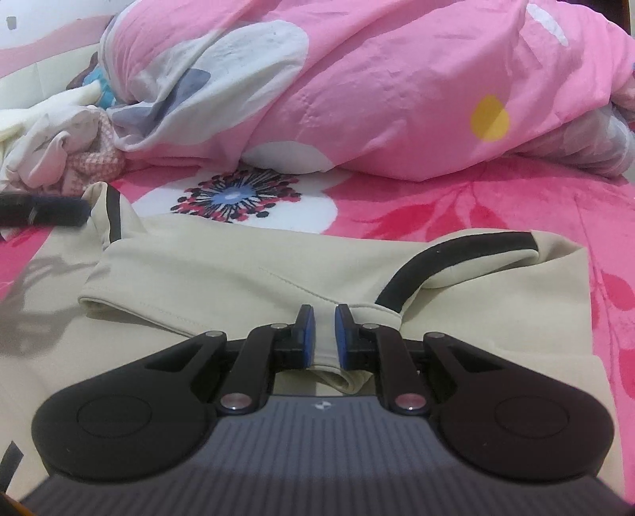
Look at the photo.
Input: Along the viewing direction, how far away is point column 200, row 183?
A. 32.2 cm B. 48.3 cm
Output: A
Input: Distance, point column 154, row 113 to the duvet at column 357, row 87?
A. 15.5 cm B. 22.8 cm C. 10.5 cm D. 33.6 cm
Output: B
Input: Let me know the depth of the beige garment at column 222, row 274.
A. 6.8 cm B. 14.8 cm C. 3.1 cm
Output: B
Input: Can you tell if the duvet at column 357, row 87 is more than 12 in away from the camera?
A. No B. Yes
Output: A
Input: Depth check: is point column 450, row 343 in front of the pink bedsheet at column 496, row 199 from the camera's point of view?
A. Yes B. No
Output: A
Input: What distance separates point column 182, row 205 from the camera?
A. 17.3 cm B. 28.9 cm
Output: B
